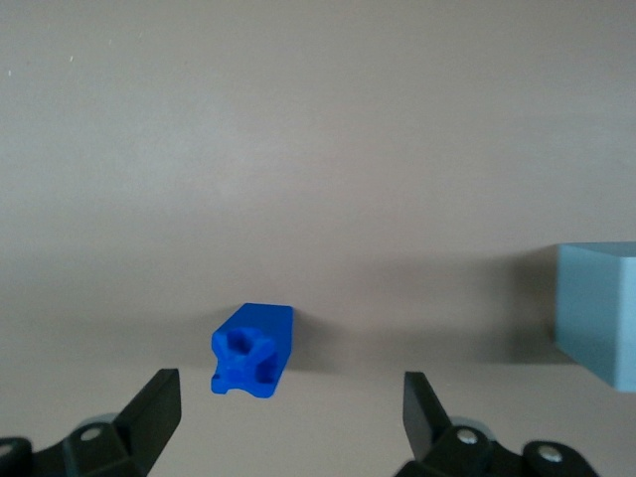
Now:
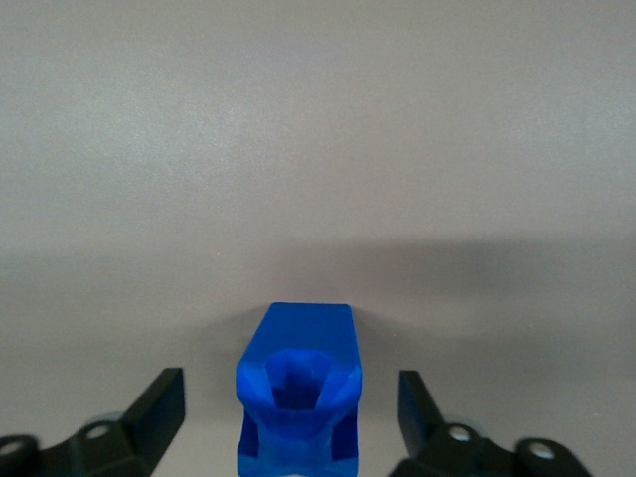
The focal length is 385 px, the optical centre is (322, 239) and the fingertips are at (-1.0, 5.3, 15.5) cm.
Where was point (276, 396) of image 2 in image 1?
[231, 349]
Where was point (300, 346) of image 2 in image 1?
[249, 326]
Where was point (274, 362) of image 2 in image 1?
[233, 334]
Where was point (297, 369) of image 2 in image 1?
[246, 338]
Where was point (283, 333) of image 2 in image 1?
[242, 320]
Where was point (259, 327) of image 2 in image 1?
[230, 316]
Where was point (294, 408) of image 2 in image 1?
[238, 355]
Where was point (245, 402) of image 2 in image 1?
[216, 352]
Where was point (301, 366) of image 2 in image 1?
[248, 337]
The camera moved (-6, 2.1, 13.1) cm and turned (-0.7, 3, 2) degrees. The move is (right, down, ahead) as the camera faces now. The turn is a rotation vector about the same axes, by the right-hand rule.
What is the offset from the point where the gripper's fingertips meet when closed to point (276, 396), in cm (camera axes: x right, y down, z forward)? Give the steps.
In image 1: (231, 349)
Lens distortion: small
Corrected for the turn = (231, 349) rotated by (0.7, -3, -2) degrees = (214, 349)
Parallax in x = 214 - 276 = -62 px
Pixels from centre = 214 - 322 = -108 px
Depth = (focal length × move right - pixels from centre × move ahead) / parallax = (385 × (-6) - (-108) × 13.1) / (-62) = (-2310 - (-1414.8)) / (-62) = -895.2 / (-62) = 14.4 cm
Right of the camera = (x - centre x) × depth / focal length = (276 - 322) × 14.4 / 385 = -1.7 cm
Down from the camera = (y - centre y) × depth / focal length = (396 - 239) × 14.4 / 385 = 5.9 cm
From the fingertips = (right, down, depth) - fingertips = (-1.7, 5.9, 14.4) - (-1.0, 5.3, 15.5) = (-0.7, 0.6, -1.1) cm
Would the fingertips close on that exact spot? yes
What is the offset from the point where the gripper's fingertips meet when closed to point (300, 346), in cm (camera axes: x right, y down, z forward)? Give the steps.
In image 1: (249, 326)
Lens distortion: small
Corrected for the turn = (249, 326) rotated by (0.7, -3, -2) degrees = (231, 325)
Parallax in x = 231 - 300 = -69 px
Pixels from centre = 231 - 322 = -91 px
Depth = (focal length × move right - pixels from centre × move ahead) / parallax = (385 × (-6) - (-91) × 13.1) / (-69) = (-2310 - (-1192.1)) / (-69) = -1117.9 / (-69) = 16.2 cm
Right of the camera = (x - centre x) × depth / focal length = (300 - 322) × 16.2 / 385 = -0.9 cm
Down from the camera = (y - centre y) × depth / focal length = (346 - 239) × 16.2 / 385 = 4.5 cm
From the fingertips = (right, down, depth) - fingertips = (-0.9, 4.5, 16.2) - (-1.0, 5.3, 15.5) = (0.1, -0.8, 0.7) cm
Would the fingertips close on that exact spot? maybe
